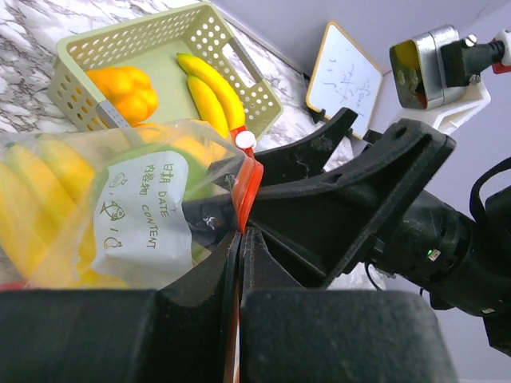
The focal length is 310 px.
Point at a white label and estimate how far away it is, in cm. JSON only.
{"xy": [144, 211], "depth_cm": 14.5}
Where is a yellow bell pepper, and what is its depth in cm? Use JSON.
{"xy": [120, 89], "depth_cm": 31.3}
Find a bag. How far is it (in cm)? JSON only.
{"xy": [56, 159], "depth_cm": 16.7}
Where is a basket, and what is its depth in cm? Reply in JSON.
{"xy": [120, 44], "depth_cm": 37.2}
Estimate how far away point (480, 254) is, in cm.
18.3
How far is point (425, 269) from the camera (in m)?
0.19
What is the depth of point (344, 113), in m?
0.23
